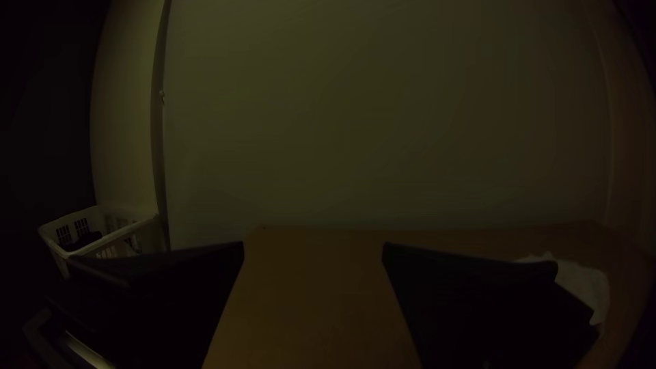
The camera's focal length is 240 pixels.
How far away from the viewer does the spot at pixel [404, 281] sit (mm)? 83 mm
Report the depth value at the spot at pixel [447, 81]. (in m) 0.486 m
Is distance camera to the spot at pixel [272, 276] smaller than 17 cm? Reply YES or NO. NO
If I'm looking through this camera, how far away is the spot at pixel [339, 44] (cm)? 51.3 cm
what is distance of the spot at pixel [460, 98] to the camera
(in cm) 48.8 cm
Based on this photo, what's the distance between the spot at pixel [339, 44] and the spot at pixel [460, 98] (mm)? 338 mm
